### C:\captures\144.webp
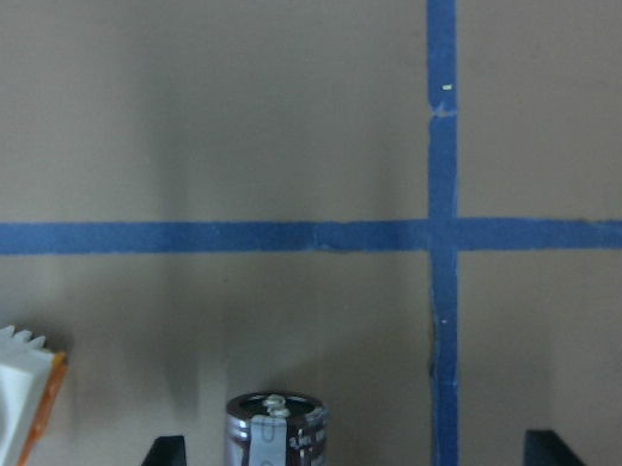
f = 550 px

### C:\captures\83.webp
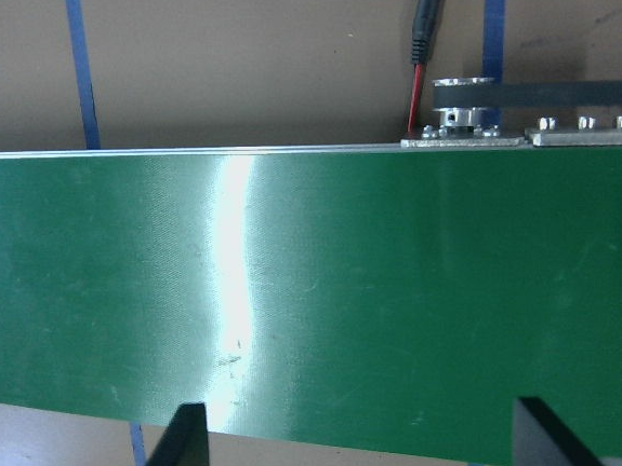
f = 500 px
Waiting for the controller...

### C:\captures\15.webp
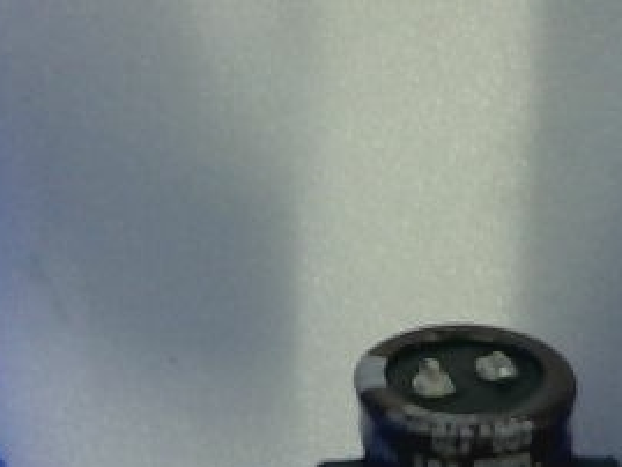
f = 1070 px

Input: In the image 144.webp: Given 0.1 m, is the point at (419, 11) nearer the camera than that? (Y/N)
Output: N
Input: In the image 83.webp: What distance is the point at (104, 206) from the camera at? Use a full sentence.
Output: The distance from the camera to the point at (104, 206) is 0.250 m.
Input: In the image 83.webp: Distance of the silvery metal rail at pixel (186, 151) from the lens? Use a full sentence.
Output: The depth of the silvery metal rail at pixel (186, 151) is 0.233 m.
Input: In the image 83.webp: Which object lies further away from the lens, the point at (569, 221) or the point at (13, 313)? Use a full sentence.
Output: For the point at (569, 221) versus the point at (13, 313), the deeper object is the point at (13, 313).
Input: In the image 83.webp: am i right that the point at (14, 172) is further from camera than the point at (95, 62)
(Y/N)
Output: N
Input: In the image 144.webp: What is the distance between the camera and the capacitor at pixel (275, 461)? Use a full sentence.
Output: The distance from the camera to the capacitor at pixel (275, 461) is 0.148 m.
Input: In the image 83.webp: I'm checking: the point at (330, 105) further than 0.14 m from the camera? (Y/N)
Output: Y
